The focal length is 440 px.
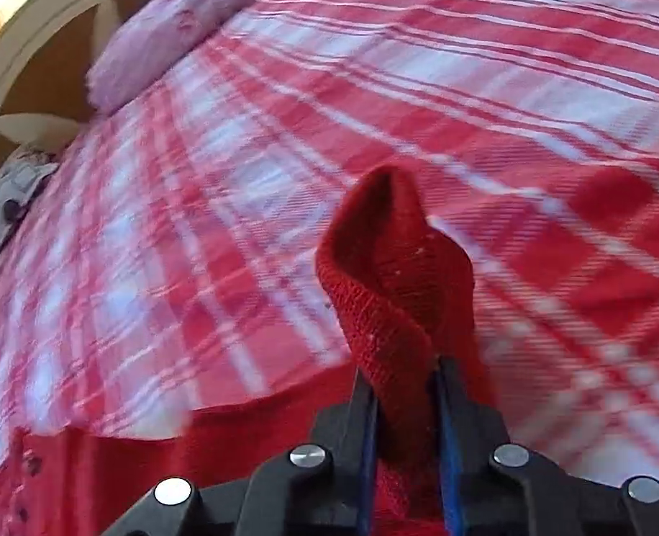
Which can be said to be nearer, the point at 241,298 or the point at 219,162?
the point at 241,298

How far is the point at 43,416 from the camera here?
1.180ft

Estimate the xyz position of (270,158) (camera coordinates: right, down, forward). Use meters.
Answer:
(-0.053, -0.094, 0.374)

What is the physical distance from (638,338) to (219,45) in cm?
96.2

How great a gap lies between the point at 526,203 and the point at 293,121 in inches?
10.18

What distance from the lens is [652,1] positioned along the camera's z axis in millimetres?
250

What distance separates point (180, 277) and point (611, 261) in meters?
0.299

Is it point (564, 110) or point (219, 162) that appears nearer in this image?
point (564, 110)

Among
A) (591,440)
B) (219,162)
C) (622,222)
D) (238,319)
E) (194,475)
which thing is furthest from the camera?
(219,162)

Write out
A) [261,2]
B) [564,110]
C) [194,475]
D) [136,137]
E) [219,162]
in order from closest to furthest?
1. [194,475]
2. [564,110]
3. [219,162]
4. [136,137]
5. [261,2]

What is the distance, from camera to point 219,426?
20.5 cm

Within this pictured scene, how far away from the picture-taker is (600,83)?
216mm

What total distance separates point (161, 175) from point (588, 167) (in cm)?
47.7

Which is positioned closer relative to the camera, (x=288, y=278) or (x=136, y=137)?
(x=288, y=278)

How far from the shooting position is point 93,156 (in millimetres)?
885

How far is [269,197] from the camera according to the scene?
335 mm

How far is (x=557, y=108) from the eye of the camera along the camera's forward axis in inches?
8.79

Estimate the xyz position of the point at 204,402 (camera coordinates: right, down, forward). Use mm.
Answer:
(-75, 77, 244)

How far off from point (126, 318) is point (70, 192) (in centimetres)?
63.4

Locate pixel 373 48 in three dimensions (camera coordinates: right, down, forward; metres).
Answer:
(0.038, -0.221, 0.407)

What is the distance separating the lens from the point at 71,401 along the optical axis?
337 mm

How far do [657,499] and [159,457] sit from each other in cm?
25.3

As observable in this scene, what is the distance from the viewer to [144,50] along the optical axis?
99.5 cm
